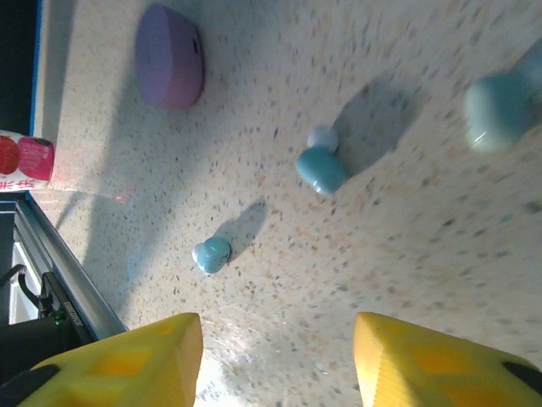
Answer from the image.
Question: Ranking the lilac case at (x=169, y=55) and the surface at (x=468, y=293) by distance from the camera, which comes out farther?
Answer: the lilac case at (x=169, y=55)

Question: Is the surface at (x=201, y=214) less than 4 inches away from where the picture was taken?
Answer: no

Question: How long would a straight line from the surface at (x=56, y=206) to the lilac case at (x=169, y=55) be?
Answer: 12.4 inches

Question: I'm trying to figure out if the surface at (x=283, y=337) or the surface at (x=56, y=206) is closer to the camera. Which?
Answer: the surface at (x=283, y=337)

